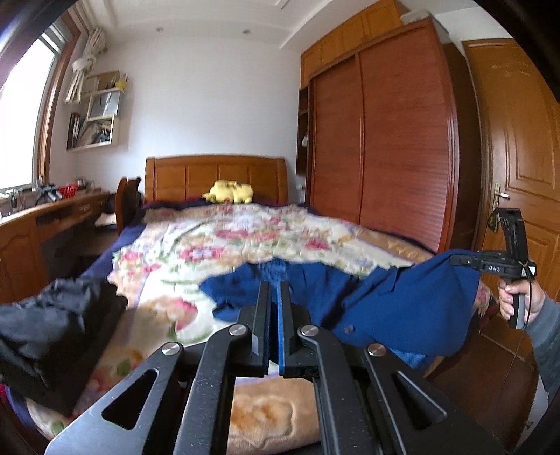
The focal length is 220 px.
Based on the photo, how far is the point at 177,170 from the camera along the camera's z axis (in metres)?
1.831

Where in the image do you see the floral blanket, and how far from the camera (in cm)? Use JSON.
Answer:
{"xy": [228, 245], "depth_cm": 99.5}

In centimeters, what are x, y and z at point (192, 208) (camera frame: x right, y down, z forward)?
(-67.0, -22.5, 166.6)

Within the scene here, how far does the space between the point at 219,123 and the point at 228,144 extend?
0.241 metres

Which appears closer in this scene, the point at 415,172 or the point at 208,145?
the point at 415,172

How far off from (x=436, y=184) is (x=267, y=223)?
3.645 ft

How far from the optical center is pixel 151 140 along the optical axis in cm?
171.6

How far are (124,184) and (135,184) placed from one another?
1.014ft

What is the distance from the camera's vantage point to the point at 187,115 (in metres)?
1.783

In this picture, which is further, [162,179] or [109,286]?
[162,179]

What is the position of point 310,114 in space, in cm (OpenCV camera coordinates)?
(34.2, -116.4, 182.3)

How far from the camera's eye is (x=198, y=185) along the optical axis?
191.9cm

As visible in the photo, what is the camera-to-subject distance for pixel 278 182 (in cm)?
222.1

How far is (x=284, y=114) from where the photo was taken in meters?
2.146

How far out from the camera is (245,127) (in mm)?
2036

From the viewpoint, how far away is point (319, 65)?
169.9 centimetres

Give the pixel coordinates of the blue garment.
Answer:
[315,298]

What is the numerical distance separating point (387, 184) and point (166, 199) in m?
1.812
